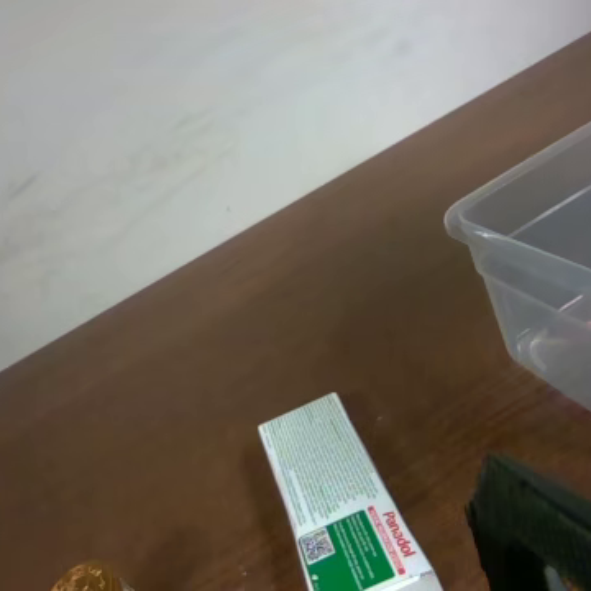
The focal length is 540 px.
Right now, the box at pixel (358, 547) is 7 inches from the gripper tips.
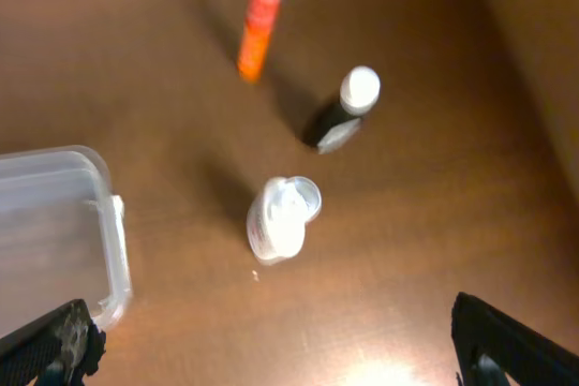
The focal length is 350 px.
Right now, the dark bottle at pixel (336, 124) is 11 inches from the gripper tips.
